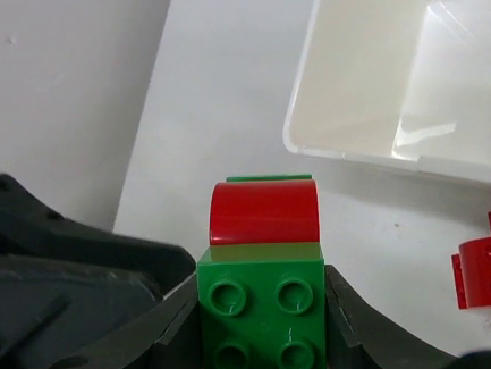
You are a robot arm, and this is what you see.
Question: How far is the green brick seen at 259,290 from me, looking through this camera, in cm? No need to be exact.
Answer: 11

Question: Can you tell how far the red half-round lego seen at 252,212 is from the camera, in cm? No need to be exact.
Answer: 13

